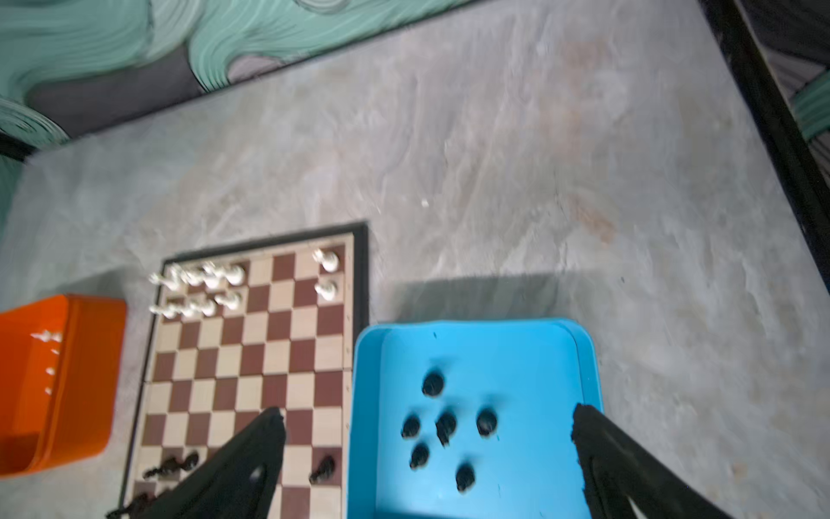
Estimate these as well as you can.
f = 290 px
Along the image's vertical axis, the white pawn at (327, 258) is displaced from the blue tray at (520, 366) in this direction: up.
For the black pawn at (465, 476) to end up where the blue tray at (520, 366) is, the camera-frame move is 0.051m right, 0.081m up and 0.017m forward.
from the camera's view, the blue tray at (520, 366) is, relative to the white pawn at (327, 258), on the right.
